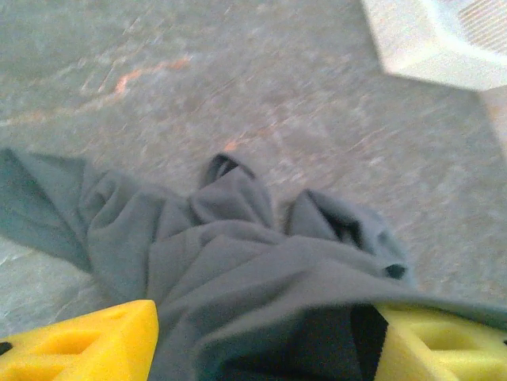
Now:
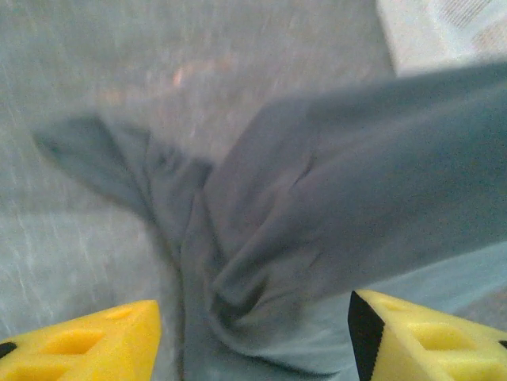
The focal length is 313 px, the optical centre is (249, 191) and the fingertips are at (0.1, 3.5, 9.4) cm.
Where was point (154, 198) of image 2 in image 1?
[92, 245]
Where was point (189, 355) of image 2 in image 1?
out of view
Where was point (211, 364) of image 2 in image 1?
out of view
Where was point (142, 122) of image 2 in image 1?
[75, 146]
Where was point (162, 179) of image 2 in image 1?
[102, 220]
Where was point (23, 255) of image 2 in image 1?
out of view
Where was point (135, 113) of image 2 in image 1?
[66, 136]
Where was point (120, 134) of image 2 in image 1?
[45, 165]
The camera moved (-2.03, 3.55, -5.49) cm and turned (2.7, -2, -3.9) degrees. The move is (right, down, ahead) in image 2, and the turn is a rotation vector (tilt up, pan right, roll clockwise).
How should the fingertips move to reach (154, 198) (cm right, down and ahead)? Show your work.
Same point in image 1: (92, 245)
Lens distortion: small
With the camera's turn undone = (92, 245) rotated by (-2.7, 2, 3.9) degrees = (100, 249)
Shift in x = 100 - 154 = -54 px
Pixels from centre = 100 - 249 = -149 px
Depth = (focal length * move right - pixels from centre * move ahead) / shift = (313 * (-2.03) - (-149) * (-5.49)) / (-54) = (-635.39 - 818.01) / (-54) = -1453.4 / (-54) = 26.9 cm
Right of the camera = (x - centre x) * depth / focal length = (154 - 249) * 26.9 / 313 = -8.2 cm
Down from the camera = (y - centre y) * depth / focal length = (198 - 191) * 26.9 / 313 = 0.6 cm
Offset = (right, down, depth) - fingertips = (-8.2, 0.6, 26.9) - (0.1, 3.5, 9.4) = (-8.3, -2.9, 17.5) cm
Would closing now pinch that exact spot? no
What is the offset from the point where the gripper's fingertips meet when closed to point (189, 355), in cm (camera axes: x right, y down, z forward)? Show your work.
Same point in image 1: out of view, so can't triangulate
Depth by eye ~ 24.6 cm
Right of the camera = (x - centre x) * depth / focal length = (189 - 249) * 24.6 / 313 = -4.7 cm
Down from the camera = (y - centre y) * depth / focal length = (355 - 191) * 24.6 / 313 = 12.9 cm
Offset = (right, down, depth) - fingertips = (-4.7, 12.9, 24.6) - (0.1, 3.5, 9.4) = (-4.8, 9.4, 15.2) cm
Would closing now pinch that exact spot? no
